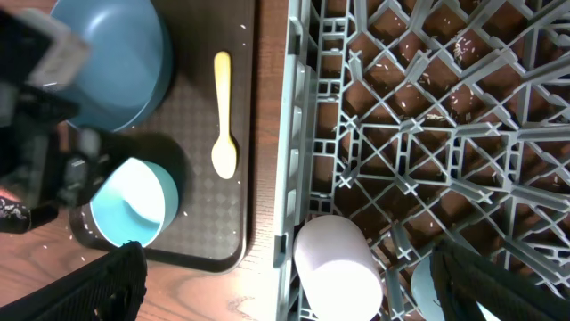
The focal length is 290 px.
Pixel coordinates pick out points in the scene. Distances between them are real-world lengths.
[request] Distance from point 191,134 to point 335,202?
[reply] About 208 mm.
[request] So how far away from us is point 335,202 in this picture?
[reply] About 335 mm.
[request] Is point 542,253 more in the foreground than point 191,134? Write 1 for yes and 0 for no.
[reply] 1
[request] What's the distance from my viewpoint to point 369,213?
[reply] About 328 mm.
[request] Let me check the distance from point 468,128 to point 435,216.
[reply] About 94 mm.
